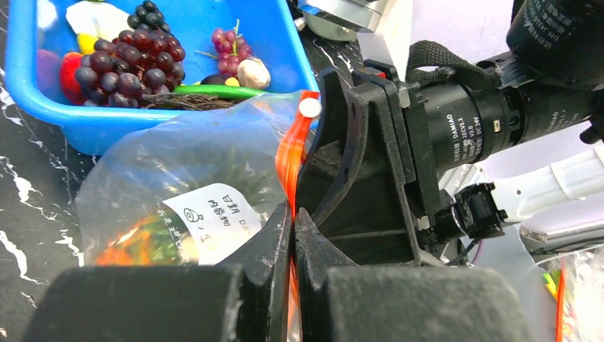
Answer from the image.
- Tell me whether the surface at (587, 287) is closer to the camera than the surface at (405, 249). Yes or no?
= no
- What distance separates the surface at (587, 287) from the surface at (306, 236), in cm? No need to be exact. Just the number.
= 92
- In terms of distance to the camera, which is greater: the surface at (306, 236) or the surface at (523, 101)?
= surface at (523, 101)
- What's the camera's distance to the surface at (392, 189), in cm? No need to be exact. Just the number.
= 16
